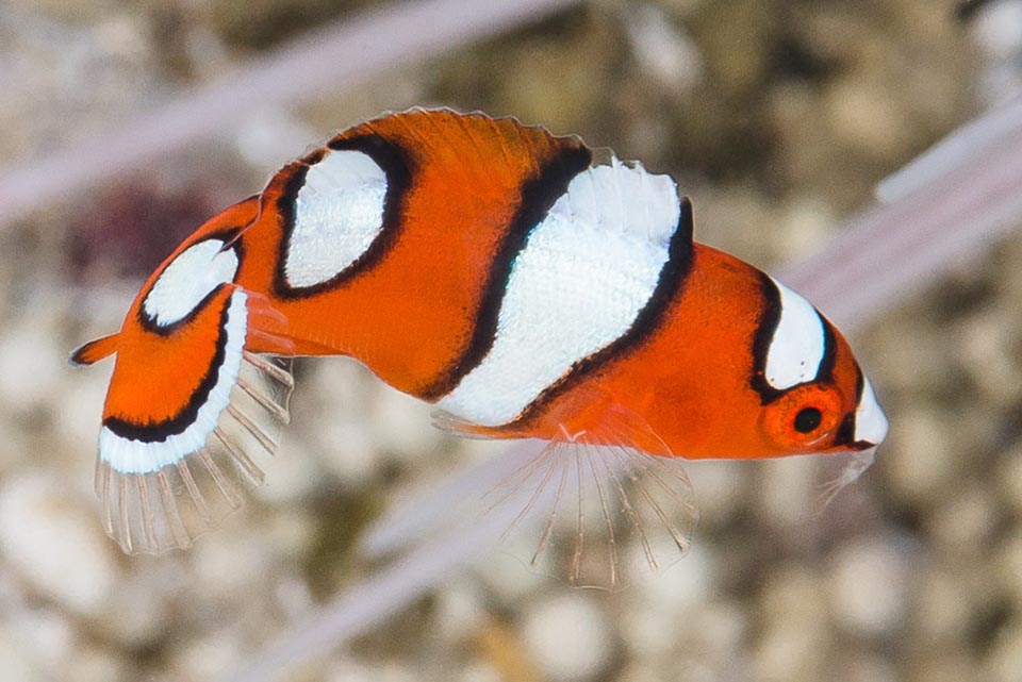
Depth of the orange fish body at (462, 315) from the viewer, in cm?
6.6cm

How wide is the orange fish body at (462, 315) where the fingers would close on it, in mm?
14mm

